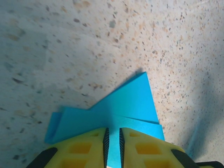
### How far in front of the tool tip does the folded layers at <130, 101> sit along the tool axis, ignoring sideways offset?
1.5 centimetres

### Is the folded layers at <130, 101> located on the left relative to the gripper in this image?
no

